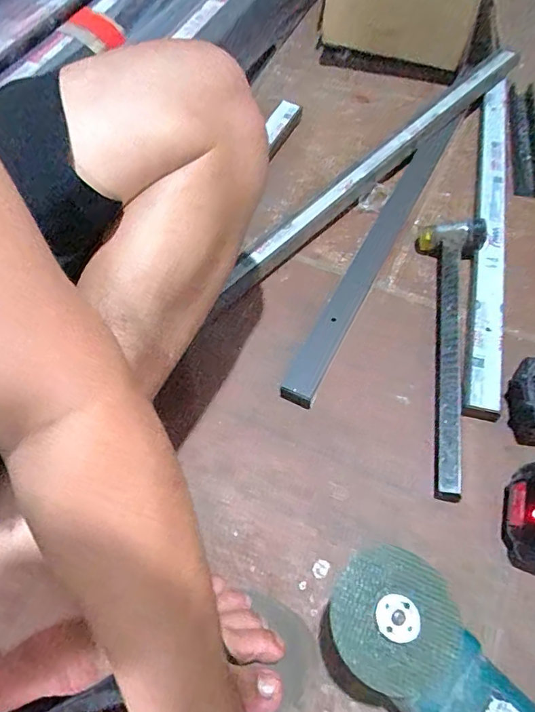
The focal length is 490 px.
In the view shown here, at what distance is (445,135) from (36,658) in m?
0.79

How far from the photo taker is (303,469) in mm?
493

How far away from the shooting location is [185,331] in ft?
1.28

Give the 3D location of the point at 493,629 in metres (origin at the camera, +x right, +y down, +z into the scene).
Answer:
(0.193, 0.233, 0.413)

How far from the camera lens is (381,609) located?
0.34 m

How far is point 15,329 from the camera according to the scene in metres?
0.21

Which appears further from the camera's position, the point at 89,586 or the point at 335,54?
the point at 335,54

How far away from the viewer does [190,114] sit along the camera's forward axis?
0.37 meters

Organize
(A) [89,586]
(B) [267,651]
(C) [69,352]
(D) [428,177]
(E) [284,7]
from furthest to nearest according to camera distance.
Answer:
(E) [284,7]
(D) [428,177]
(B) [267,651]
(A) [89,586]
(C) [69,352]

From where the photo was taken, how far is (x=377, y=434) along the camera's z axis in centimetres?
51.3

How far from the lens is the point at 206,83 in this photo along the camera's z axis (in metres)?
0.37

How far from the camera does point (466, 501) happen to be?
464 millimetres

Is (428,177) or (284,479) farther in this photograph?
(428,177)

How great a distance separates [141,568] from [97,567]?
0.02m

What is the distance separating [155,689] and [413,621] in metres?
0.17

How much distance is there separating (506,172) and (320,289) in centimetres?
33.7

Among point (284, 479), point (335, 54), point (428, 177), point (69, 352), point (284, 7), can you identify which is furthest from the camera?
point (284, 7)

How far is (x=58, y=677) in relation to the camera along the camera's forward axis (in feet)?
1.02

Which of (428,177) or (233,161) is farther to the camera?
(428,177)

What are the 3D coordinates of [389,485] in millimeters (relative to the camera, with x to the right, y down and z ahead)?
(121, 128, 481)

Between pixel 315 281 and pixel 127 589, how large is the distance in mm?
443

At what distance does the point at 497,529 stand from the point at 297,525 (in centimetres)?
18.4

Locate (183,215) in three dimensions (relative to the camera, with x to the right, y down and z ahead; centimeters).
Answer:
(-6.2, -10.4, 36.1)
